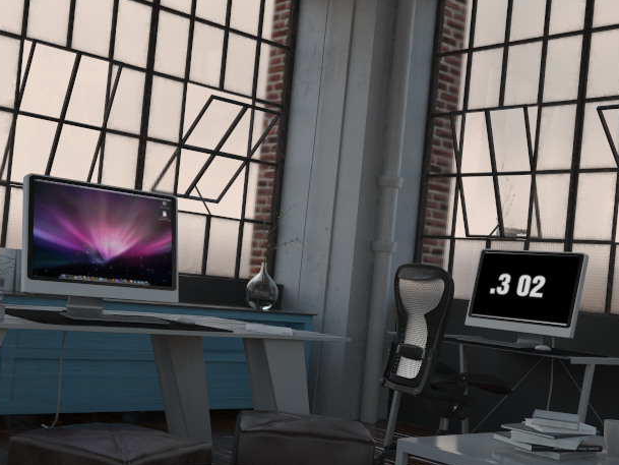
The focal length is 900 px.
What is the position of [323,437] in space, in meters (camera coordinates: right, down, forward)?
(0.05, 0.68, 3.00)

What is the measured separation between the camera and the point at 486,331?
603cm

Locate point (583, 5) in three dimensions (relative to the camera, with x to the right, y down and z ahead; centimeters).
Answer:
(177, -146, 596)

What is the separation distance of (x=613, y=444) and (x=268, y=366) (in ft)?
4.80

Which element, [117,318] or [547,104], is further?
[547,104]

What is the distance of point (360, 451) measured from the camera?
3007 millimetres

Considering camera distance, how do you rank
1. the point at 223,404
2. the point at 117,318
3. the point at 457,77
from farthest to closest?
the point at 457,77 > the point at 223,404 > the point at 117,318

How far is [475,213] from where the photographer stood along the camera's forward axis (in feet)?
21.4

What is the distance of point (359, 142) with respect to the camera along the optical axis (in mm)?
6358

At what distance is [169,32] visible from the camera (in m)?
6.22

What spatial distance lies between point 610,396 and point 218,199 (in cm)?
317

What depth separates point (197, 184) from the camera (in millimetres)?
6681

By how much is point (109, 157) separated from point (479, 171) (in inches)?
101

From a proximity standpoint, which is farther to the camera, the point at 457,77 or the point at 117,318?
the point at 457,77

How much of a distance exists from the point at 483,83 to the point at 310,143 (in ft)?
4.28

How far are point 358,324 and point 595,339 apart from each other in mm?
1623

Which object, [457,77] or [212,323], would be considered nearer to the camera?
[212,323]

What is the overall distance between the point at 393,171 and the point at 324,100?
786mm

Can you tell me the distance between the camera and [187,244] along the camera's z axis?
6355 millimetres

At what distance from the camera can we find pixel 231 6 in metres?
6.57

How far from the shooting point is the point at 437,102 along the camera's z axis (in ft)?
22.2

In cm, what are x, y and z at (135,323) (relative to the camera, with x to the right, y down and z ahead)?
(-70, 36, 357)

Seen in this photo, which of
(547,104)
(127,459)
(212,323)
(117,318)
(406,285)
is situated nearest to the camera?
(127,459)
